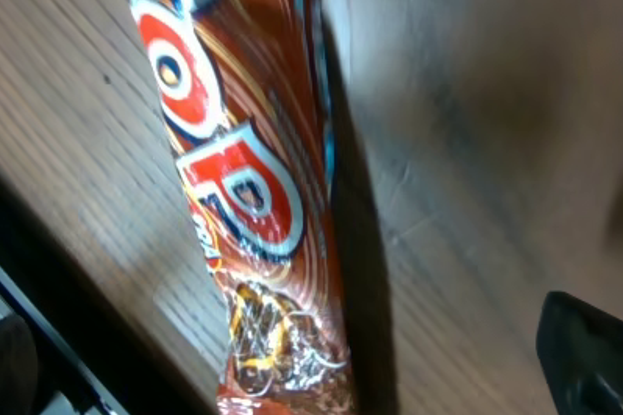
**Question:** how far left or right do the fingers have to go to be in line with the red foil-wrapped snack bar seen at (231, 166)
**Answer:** Left by 0.010 meters.

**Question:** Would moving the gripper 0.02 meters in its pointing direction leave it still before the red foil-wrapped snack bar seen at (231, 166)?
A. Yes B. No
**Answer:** A. Yes

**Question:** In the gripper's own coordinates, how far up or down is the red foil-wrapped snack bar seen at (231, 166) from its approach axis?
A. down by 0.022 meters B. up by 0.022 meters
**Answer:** B. up by 0.022 meters

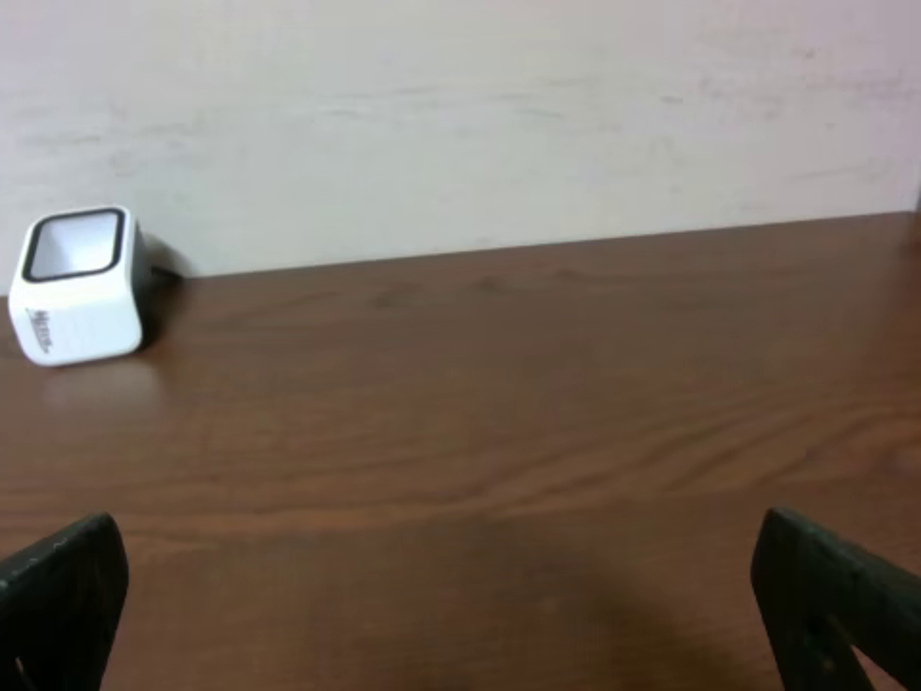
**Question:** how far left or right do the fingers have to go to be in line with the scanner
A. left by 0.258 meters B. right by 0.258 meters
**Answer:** A. left by 0.258 meters

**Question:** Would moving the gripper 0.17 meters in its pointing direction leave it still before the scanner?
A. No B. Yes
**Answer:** B. Yes

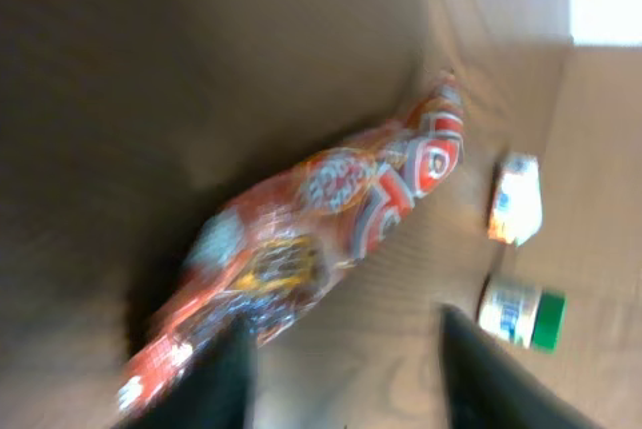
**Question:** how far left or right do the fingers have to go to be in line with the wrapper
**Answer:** Left by 0.010 meters.

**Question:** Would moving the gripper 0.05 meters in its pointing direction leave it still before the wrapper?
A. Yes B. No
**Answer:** B. No

